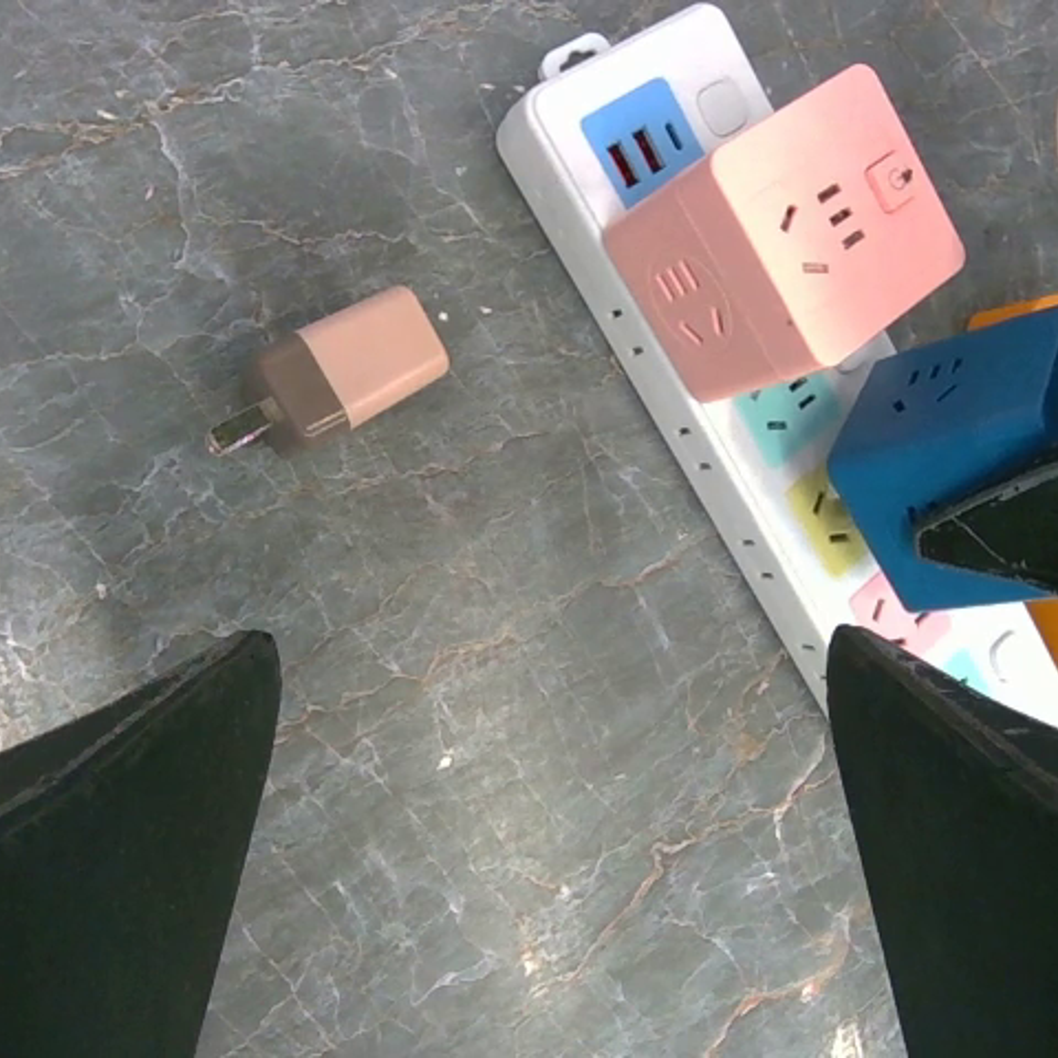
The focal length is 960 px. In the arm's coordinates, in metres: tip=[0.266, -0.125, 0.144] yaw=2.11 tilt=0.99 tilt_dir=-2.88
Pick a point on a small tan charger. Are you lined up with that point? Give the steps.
Small tan charger: at (362, 358)
Where the gripper would land if it went straight down: (371, 621)
Gap right in the picture: about -0.011 m
Gap up in the picture: about 0.066 m
Picture right, in the arm's axes = (cos(yaw), sin(yaw)) = (cos(2.11), sin(2.11)) = (-0.513, 0.858)
Picture up, in the arm's axes = (-sin(yaw), cos(yaw)) = (-0.858, -0.513)
Move = gap right * picture right + gap up * picture up = -0.011 * (-0.513, 0.858) + 0.066 * (-0.858, -0.513) = (-0.051, -0.043) m
Target = tip + move = (0.266, -0.125) + (-0.051, -0.043) = (0.215, -0.168) m
Distance to move = sqrt((-0.051)^2 + (-0.043)^2) = 0.067 m
Lined up (within 0.02 m)? 0.067 >= 0.02, so no
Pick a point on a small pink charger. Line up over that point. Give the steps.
Small pink charger: at (776, 254)
Where the gripper would land if it went straight down: (371, 621)
Gap right in the picture: about 0.077 m
Gap up in the picture: about 0.088 m
Picture right, in the arm's axes = (cos(yaw), sin(yaw)) = (cos(2.11), sin(2.11)) = (-0.513, 0.858)
Picture up, in the arm's axes = (-sin(yaw), cos(yaw)) = (-0.858, -0.513)
Move = gap right * picture right + gap up * picture up = 0.077 * (-0.513, 0.858) + 0.088 * (-0.858, -0.513) = (-0.115, 0.021) m
Target = tip + move = (0.266, -0.125) + (-0.115, 0.021) = (0.151, -0.104) m
Distance to move = sqrt((-0.115)^2 + 0.021^2) = 0.117 m
Lined up already (within 0.02 m)? 0.117 >= 0.02, so no
